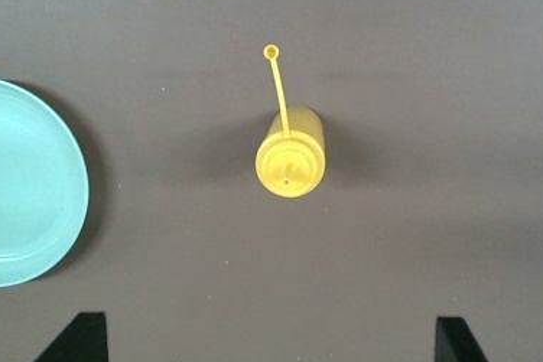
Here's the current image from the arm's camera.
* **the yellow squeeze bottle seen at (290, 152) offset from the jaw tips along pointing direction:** 21 cm.
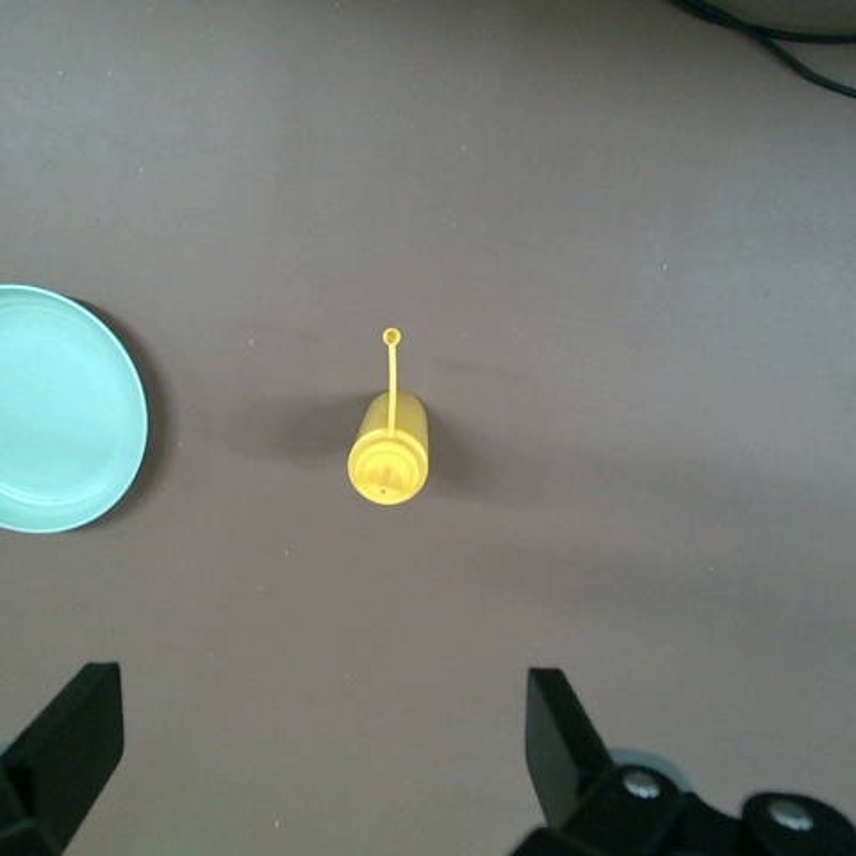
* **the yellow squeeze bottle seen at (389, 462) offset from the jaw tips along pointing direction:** 24 cm.
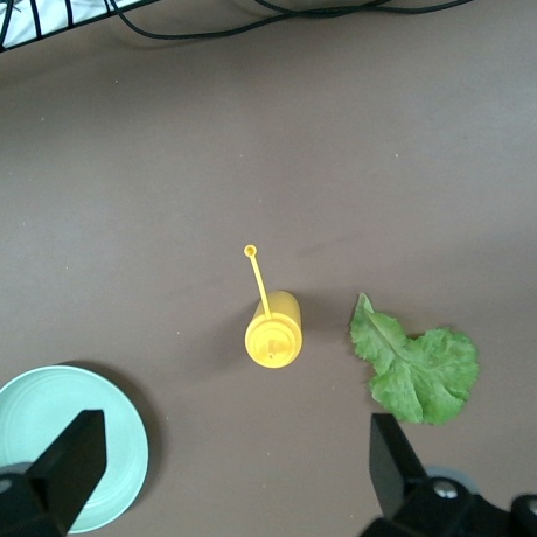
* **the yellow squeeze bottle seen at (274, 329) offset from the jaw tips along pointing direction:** 20 cm.
